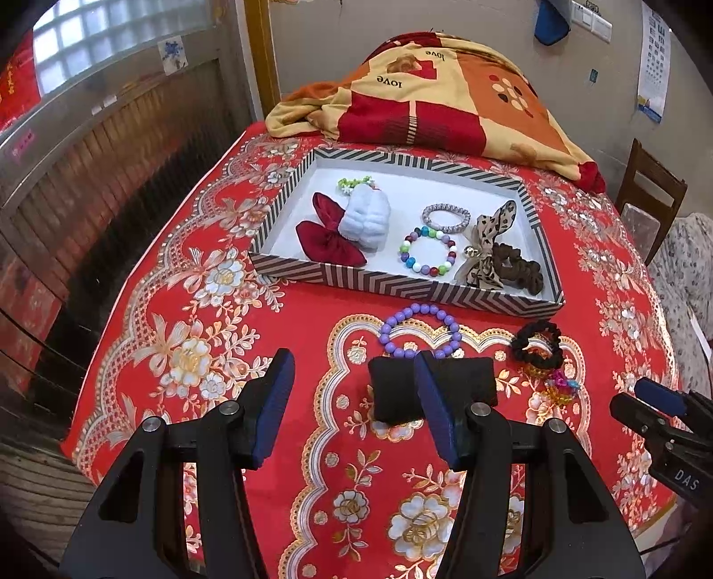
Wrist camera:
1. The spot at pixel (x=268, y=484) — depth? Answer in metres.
About 0.173m.
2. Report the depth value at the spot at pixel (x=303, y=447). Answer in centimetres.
About 19.3cm.
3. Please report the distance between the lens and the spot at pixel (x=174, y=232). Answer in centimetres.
About 33.8cm.
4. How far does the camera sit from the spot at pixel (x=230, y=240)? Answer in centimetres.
About 32.2cm.
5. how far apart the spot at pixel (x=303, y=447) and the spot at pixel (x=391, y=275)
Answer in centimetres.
About 16.3cm.
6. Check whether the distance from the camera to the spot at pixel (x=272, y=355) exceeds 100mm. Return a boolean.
True
